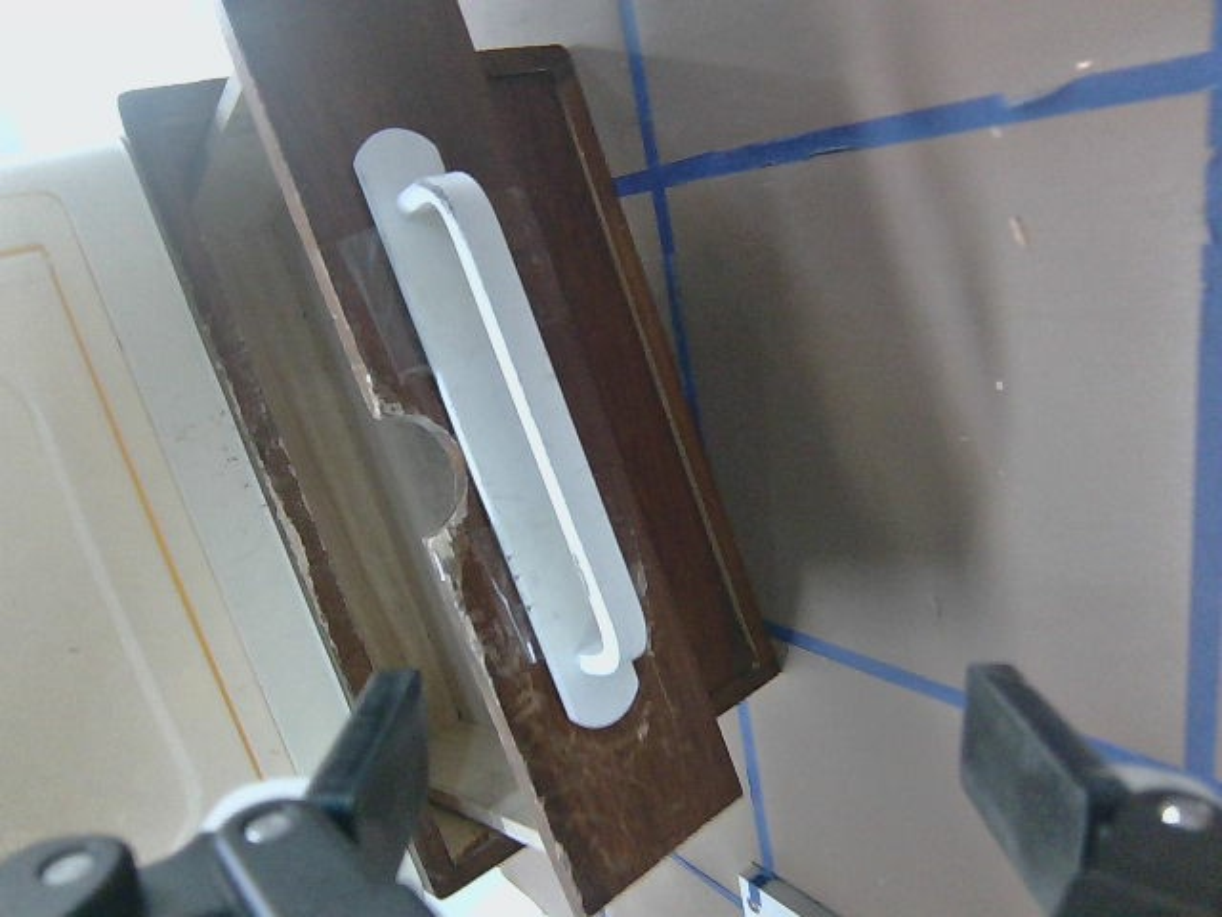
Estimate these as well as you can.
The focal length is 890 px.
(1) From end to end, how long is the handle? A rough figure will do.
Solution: Around 205 mm long.
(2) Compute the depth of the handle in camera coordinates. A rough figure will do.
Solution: I'd estimate 290 mm.
